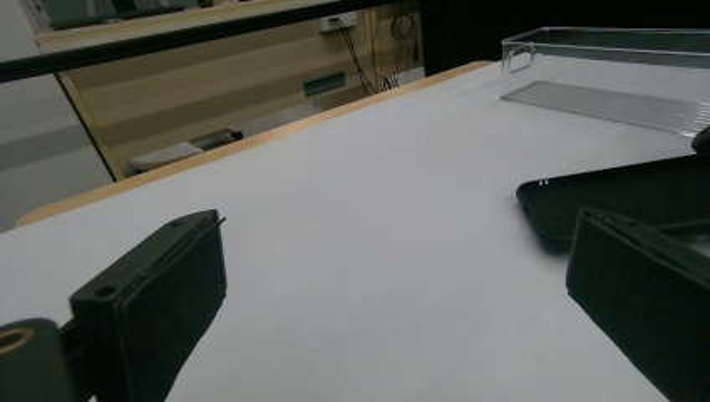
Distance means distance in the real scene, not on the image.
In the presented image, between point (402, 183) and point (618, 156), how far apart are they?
0.635 ft

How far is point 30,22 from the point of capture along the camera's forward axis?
104.3 cm

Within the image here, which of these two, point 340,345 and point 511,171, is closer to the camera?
point 340,345

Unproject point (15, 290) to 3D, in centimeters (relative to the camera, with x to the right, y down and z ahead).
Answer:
(-25.1, 6.6, 26.7)

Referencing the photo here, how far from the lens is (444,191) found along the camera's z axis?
1.013 ft

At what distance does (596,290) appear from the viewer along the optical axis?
85 mm

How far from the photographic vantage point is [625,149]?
330 millimetres

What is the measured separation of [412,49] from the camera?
180.9 cm

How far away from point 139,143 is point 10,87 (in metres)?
0.36

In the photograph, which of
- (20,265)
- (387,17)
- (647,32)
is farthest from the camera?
(387,17)

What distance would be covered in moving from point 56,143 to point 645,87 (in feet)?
4.82

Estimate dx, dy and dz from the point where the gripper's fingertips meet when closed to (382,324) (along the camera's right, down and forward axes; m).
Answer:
(0.005, 0.061, 0.088)

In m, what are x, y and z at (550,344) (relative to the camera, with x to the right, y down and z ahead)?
(0.096, 0.071, 0.179)

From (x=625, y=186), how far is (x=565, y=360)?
0.543 ft

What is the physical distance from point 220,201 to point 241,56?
1.22 meters

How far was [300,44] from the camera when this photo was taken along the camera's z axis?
58.69 inches

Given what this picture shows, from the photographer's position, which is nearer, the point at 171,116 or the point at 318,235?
the point at 318,235

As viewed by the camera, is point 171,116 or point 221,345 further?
point 171,116

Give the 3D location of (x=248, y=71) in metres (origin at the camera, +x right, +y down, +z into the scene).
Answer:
(-0.420, -0.510, 1.419)

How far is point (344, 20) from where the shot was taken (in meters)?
1.52

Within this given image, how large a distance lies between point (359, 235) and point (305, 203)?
0.07 meters

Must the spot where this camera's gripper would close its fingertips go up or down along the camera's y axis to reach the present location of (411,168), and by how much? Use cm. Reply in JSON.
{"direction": "up", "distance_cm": 3.9}

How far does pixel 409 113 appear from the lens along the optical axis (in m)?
0.48

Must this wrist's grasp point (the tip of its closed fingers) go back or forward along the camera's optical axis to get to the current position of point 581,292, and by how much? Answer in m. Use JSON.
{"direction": "back", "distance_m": 0.024}

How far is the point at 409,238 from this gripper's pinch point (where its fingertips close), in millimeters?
152

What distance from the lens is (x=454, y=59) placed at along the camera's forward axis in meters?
1.51

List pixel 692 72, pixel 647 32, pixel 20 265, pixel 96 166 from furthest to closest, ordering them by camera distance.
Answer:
pixel 96 166
pixel 647 32
pixel 692 72
pixel 20 265
